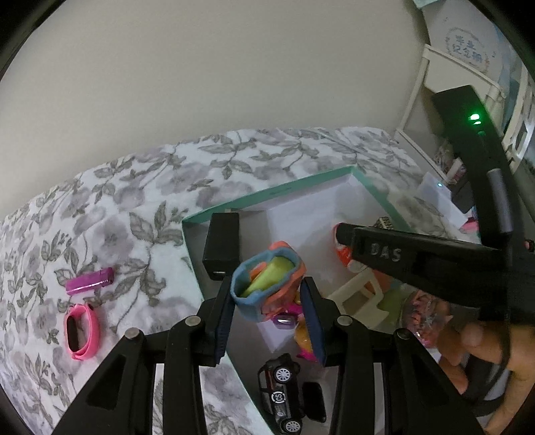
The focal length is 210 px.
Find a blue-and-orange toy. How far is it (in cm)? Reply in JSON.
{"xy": [262, 304], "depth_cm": 10.1}
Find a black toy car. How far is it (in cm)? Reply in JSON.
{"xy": [277, 375], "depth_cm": 11.7}
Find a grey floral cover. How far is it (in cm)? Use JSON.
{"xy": [117, 215], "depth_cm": 21.7}
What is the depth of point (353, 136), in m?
0.36
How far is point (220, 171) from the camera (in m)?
0.27
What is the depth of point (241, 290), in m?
0.11
